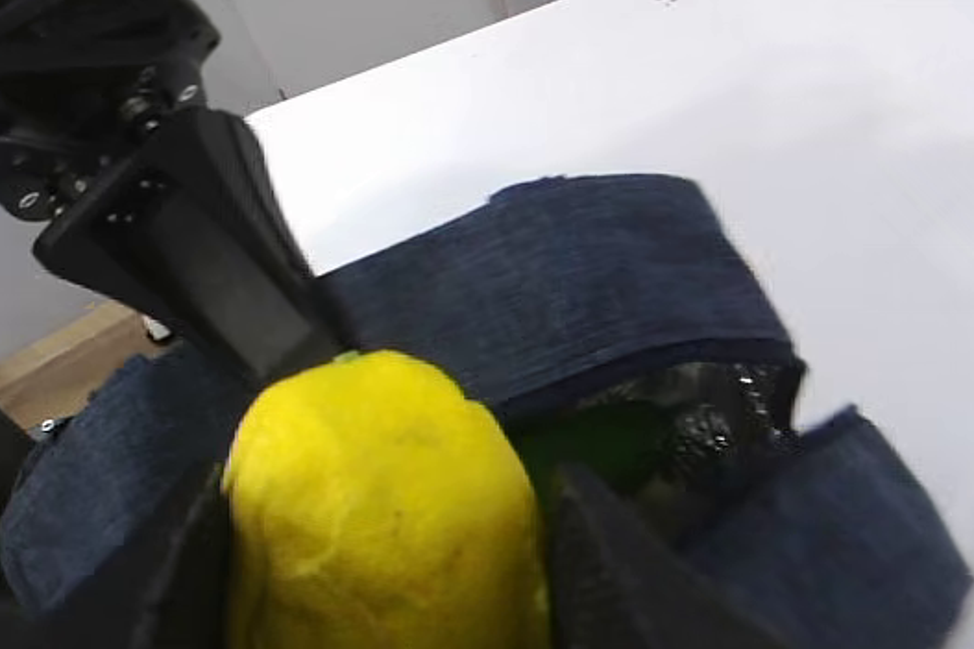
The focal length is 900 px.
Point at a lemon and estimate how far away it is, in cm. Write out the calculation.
Position in the image: (390, 583)
Edges: (229, 605), (543, 573)
Apparent size = √((543 − 229)² + (605 − 573)²) = 316 px
Real size ≈ 3.8 cm
Distance = focal length × real size ÷ apparent size = 900 × 3.8 ÷ 316 = 10.8 cm
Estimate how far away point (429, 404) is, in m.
0.12
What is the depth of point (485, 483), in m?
0.11
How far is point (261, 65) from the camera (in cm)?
137.0
